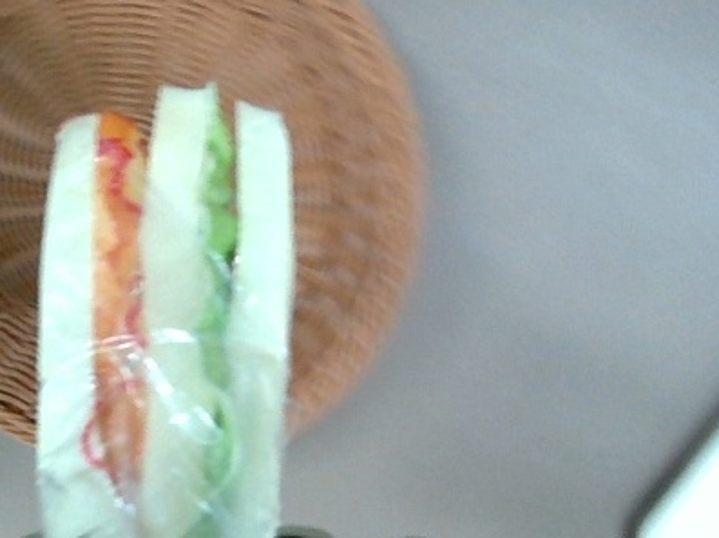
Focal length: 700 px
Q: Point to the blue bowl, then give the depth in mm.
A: I can't find the blue bowl in this picture.
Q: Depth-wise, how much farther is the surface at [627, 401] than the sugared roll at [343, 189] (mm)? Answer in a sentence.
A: There isn't a sugared roll in this view.
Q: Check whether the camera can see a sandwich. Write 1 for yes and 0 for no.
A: 1
